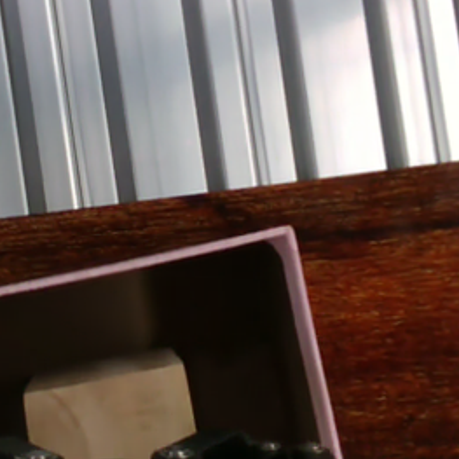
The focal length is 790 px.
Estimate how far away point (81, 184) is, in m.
0.35
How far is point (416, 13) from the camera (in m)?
0.36
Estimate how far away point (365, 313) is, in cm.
34.9
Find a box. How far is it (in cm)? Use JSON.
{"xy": [304, 327], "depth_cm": 27.7}
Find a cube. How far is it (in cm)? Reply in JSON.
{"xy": [107, 402], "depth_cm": 28.2}
